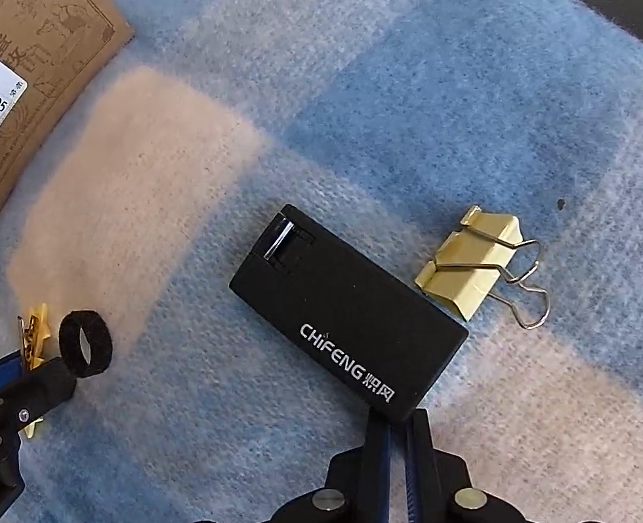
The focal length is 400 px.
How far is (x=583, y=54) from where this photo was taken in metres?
0.116

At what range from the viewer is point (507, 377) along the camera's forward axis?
105mm

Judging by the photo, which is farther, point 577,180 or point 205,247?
point 205,247

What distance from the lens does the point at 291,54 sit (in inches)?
6.00

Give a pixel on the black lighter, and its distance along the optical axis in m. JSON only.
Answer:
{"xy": [349, 309], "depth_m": 0.108}

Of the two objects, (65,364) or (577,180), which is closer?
(577,180)

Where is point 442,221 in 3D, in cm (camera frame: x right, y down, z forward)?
(3.7, -1.3, 12.1)

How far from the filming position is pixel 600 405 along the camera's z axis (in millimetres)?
94

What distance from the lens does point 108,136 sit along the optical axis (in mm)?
166

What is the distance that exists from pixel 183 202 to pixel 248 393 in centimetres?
7.3

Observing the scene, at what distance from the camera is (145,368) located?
13.4cm

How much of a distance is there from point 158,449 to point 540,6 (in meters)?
0.226

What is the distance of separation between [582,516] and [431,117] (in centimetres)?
14.1

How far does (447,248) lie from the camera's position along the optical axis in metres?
0.115

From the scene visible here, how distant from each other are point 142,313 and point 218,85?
0.095 metres

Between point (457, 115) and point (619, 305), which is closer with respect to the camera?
point (619, 305)

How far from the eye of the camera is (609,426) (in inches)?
3.59

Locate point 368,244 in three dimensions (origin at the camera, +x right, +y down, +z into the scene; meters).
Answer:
(0.014, -0.005, 0.125)
